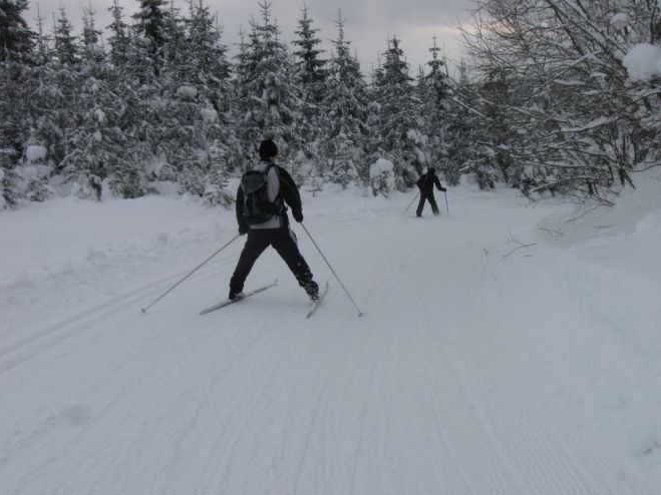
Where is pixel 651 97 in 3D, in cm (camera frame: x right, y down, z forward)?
(375, -175, 542)

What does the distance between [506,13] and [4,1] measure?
91.4 feet

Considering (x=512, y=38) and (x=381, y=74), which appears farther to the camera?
(x=381, y=74)

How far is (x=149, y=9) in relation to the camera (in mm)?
25176

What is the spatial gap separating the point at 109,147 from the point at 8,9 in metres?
11.1

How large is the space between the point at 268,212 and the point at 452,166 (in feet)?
105

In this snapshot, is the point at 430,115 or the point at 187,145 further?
the point at 430,115

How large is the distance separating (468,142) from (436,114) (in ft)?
12.8

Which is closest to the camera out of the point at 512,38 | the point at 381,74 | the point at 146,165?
the point at 512,38

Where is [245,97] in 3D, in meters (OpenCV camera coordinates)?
(-5.12, -8.99, 27.82)

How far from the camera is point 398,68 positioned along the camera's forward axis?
29489 millimetres

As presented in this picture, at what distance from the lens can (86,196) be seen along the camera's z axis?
19863mm

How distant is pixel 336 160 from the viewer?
2752cm

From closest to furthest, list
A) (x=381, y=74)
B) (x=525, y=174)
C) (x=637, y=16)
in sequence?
(x=637, y=16)
(x=525, y=174)
(x=381, y=74)

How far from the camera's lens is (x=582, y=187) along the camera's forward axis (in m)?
8.26

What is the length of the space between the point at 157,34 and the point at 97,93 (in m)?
8.24

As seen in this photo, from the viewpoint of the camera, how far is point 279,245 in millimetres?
5882

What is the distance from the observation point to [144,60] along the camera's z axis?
80.0ft

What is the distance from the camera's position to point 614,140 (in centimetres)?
669

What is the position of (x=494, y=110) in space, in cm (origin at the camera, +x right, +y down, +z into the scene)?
(243, -202, 687)

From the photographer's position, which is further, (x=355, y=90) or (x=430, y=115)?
(x=430, y=115)

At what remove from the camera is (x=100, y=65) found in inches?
857

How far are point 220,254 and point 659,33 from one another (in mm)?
7735
